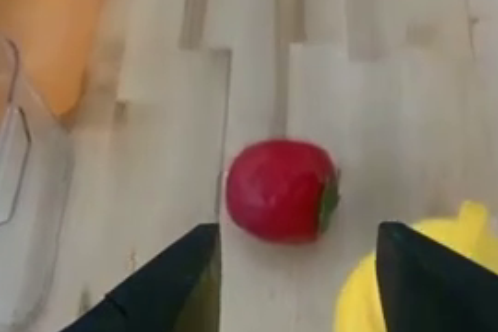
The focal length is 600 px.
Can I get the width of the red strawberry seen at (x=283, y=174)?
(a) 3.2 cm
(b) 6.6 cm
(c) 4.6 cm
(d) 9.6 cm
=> b
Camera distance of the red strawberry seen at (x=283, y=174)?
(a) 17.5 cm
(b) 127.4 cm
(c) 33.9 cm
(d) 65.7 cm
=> c
